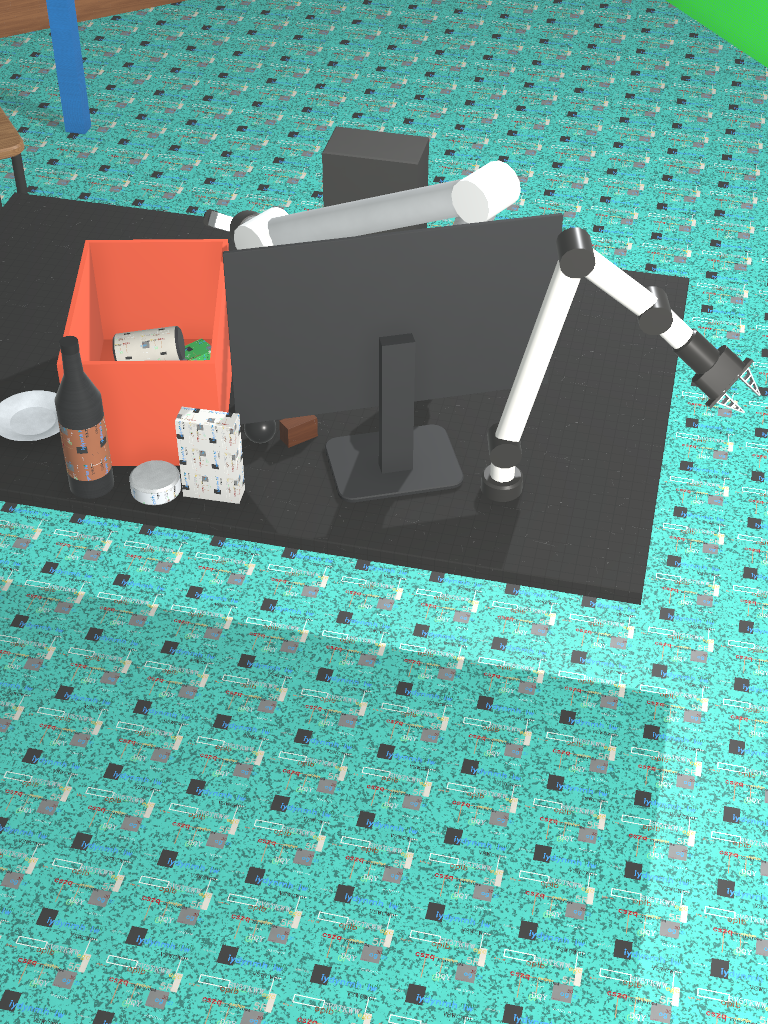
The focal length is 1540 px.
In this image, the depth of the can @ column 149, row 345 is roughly 2.8 meters.
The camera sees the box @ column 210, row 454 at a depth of 2.6 meters.
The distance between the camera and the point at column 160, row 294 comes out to 2.9 meters.
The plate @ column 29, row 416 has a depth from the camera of 2.8 meters.
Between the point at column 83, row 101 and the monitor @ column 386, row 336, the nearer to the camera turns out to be the monitor @ column 386, row 336.
